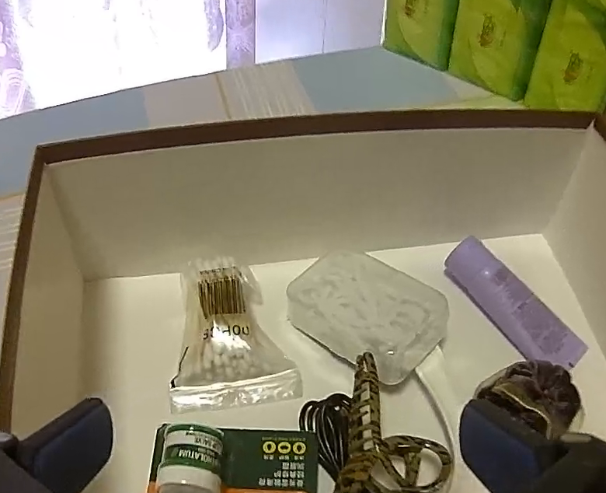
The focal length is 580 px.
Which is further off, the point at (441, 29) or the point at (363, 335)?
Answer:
The point at (441, 29).
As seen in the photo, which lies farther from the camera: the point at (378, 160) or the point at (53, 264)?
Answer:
The point at (378, 160).
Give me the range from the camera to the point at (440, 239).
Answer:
15.8 in.
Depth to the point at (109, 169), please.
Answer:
11.8 in.
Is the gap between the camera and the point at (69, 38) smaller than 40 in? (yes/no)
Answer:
No.
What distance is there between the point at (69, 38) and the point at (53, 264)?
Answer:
47.1 in.
